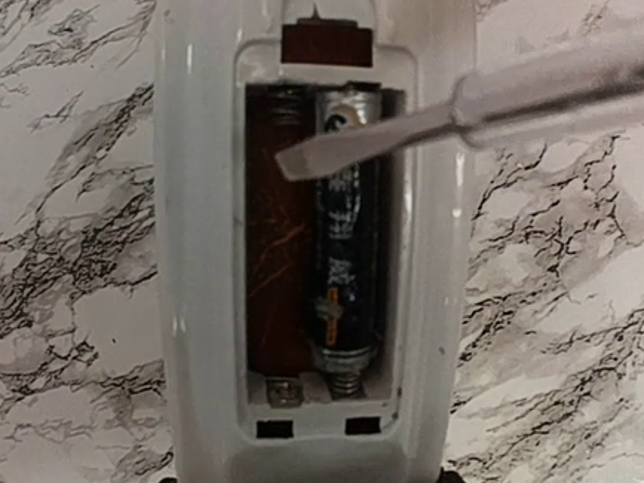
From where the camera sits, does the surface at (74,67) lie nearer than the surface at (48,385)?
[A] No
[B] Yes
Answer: A
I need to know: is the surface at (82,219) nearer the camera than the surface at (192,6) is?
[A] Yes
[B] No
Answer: B
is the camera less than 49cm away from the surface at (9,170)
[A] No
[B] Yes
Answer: B
